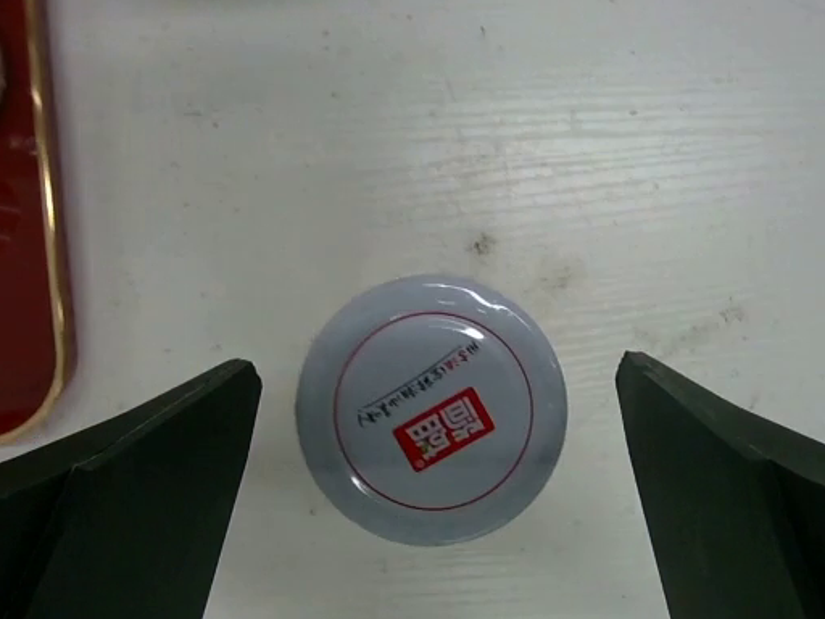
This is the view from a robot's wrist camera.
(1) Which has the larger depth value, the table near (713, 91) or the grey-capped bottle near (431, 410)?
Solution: The table
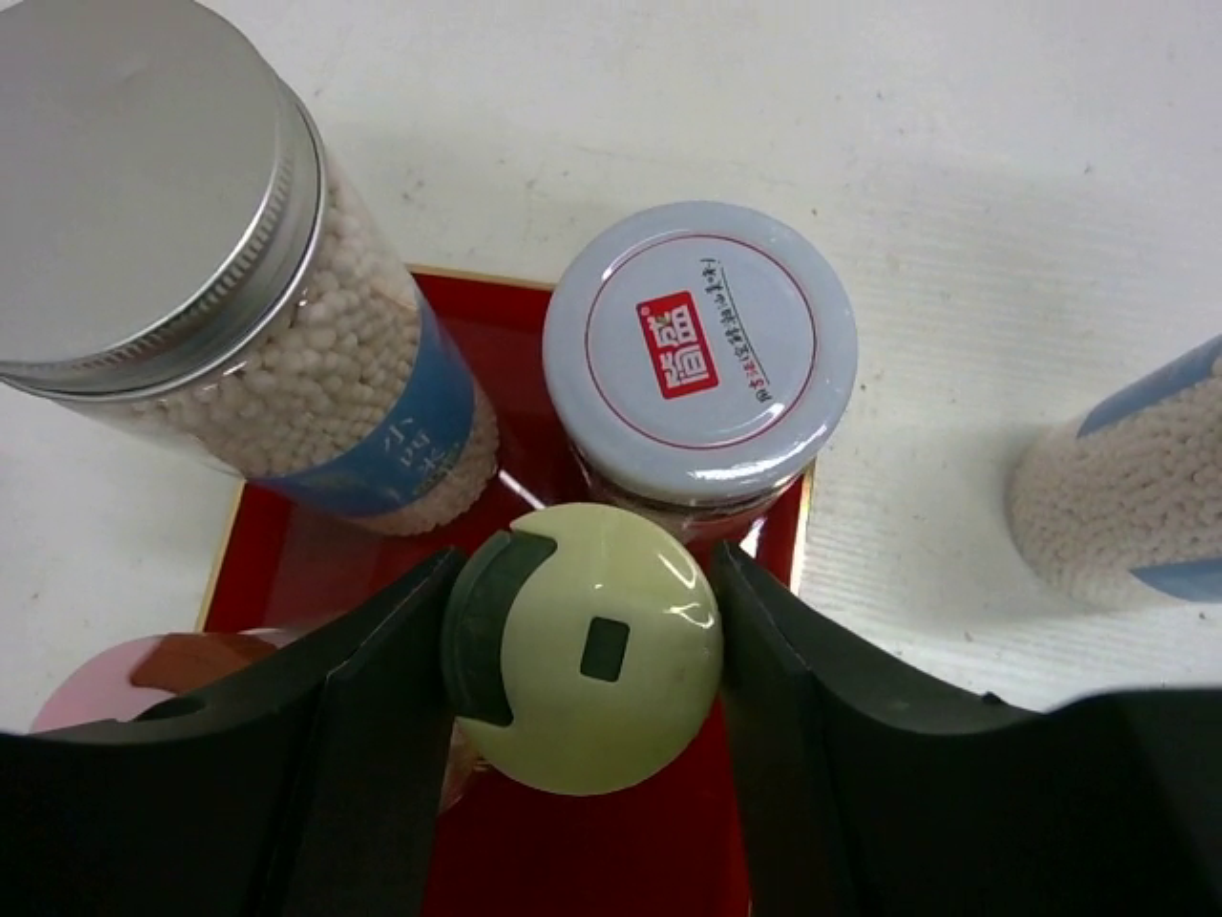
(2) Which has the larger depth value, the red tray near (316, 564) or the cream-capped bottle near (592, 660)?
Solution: The red tray
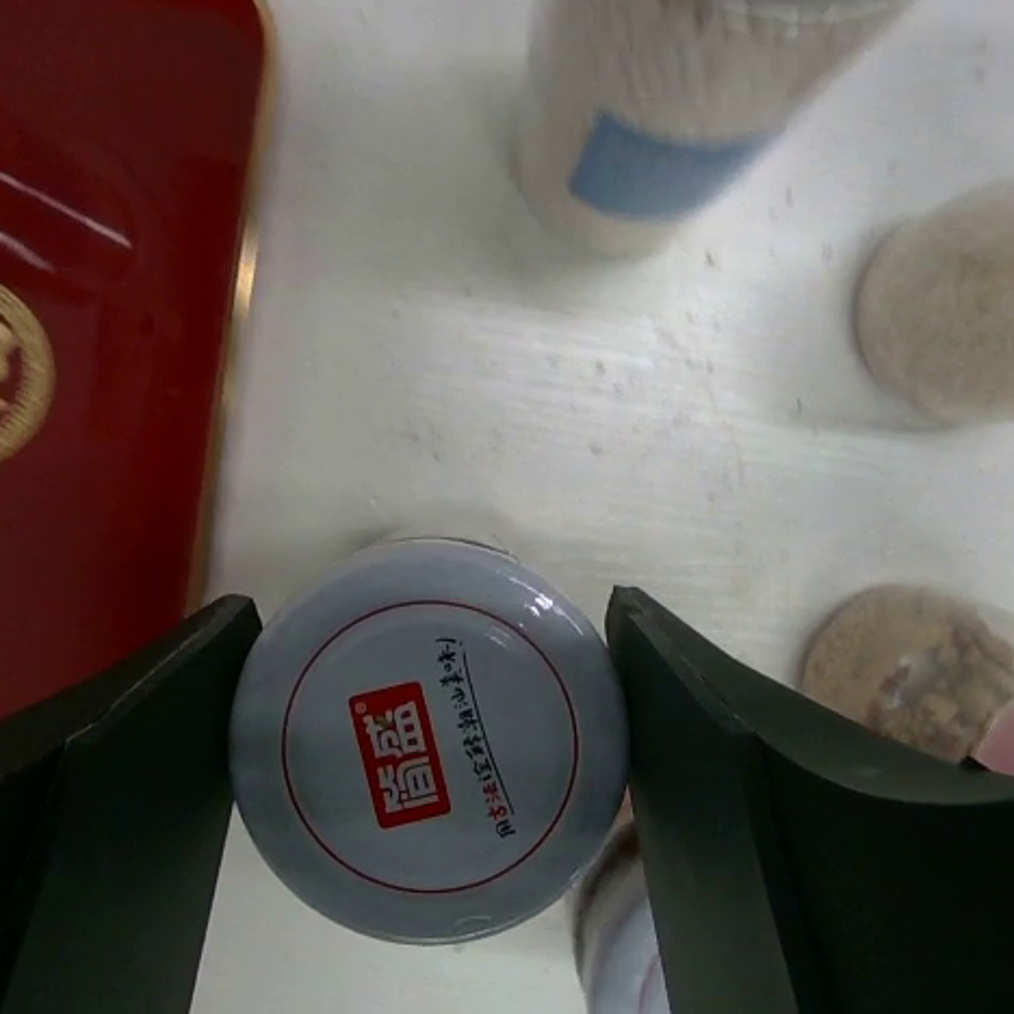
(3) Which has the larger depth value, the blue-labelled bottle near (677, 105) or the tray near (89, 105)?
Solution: The tray
